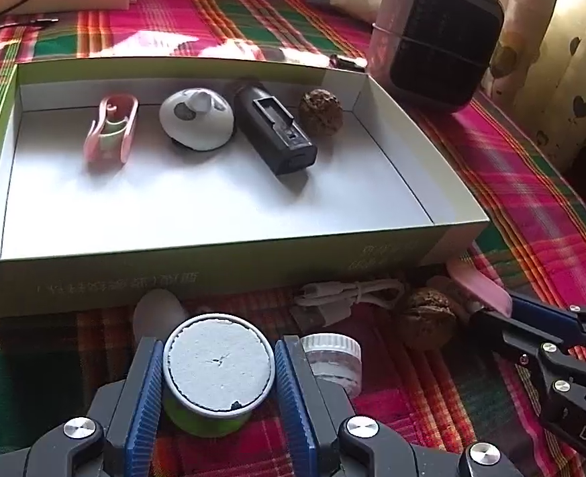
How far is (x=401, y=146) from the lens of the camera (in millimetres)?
268

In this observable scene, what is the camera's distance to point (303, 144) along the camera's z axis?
224 millimetres

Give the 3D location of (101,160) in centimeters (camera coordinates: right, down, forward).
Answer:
(-9.7, -4.1, 19.3)

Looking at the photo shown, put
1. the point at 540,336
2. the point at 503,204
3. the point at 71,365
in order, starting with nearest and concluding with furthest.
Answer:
the point at 71,365, the point at 540,336, the point at 503,204

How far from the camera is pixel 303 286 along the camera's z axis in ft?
0.548

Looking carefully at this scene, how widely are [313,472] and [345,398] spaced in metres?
0.024

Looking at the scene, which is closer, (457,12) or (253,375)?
(253,375)

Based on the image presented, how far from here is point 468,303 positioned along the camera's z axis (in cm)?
18.7

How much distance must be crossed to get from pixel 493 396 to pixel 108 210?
0.687 feet

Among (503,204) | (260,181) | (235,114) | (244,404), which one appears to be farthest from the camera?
(503,204)

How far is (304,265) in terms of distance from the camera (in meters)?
0.167

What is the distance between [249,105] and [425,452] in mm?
207

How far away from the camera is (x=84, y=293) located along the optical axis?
0.132 meters

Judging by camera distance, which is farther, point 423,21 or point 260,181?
point 423,21

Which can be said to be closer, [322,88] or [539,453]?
[539,453]

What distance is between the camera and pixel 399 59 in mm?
320

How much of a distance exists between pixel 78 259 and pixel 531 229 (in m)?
0.319

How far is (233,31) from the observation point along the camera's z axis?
0.366 meters

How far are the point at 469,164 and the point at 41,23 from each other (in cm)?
39.8

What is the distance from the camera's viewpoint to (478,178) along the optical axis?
0.314 meters

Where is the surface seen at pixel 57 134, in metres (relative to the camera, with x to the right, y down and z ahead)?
(-0.129, -0.060, 0.198)

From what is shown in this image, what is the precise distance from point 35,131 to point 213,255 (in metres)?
0.143

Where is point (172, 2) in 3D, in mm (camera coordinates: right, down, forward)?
(-122, -262, 389)
